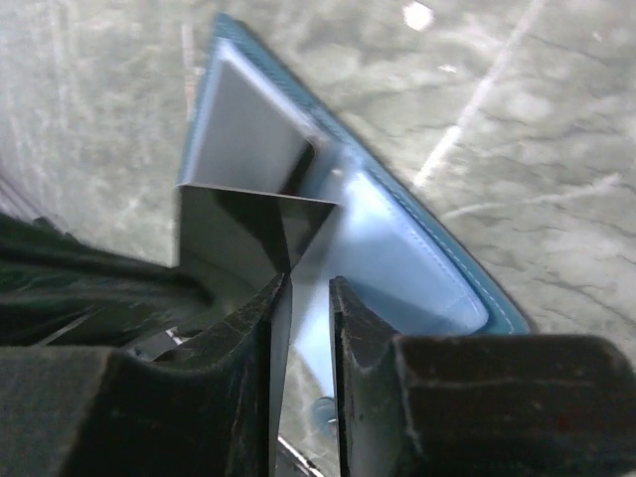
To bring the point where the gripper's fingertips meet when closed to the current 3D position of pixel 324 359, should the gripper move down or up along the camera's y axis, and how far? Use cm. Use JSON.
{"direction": "down", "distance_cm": 3.9}

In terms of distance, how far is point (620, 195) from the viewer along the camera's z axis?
0.294 feet

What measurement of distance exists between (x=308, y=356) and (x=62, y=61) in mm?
282

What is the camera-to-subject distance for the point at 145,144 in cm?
23.9

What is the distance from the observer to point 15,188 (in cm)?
53.1

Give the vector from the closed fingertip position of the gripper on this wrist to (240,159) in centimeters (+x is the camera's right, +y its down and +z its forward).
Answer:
(-3.1, -4.8, 0.8)

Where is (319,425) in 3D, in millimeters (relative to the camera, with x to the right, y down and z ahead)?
(-3, 100, 205)

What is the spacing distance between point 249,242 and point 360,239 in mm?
39

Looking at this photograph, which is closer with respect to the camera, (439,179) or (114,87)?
(439,179)

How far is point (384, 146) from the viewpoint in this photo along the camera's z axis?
0.128 meters

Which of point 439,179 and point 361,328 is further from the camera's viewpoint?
point 439,179

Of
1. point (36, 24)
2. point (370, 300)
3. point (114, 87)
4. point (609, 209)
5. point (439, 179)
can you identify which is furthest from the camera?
point (36, 24)

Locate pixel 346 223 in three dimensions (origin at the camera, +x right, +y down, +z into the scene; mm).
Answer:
(7, -4, 140)

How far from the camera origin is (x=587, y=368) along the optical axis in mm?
32

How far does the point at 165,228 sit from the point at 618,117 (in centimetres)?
24.0

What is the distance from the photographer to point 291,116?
0.134m

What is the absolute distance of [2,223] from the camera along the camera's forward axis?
5.11 inches

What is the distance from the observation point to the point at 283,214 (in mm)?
134

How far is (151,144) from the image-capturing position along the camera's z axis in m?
0.233

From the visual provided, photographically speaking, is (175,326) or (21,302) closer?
(21,302)

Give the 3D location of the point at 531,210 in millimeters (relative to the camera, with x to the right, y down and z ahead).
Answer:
(55, -7, 104)

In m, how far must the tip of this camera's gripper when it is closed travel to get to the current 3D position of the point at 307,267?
0.011

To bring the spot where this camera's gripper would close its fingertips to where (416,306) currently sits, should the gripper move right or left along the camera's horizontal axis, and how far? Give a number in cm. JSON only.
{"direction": "right", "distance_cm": 3.4}

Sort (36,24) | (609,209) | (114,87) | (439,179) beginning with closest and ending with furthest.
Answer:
(609,209), (439,179), (114,87), (36,24)

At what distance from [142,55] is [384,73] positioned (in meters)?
0.155

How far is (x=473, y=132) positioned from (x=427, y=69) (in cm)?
2.3

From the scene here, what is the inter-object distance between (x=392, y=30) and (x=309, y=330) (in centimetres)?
12.3
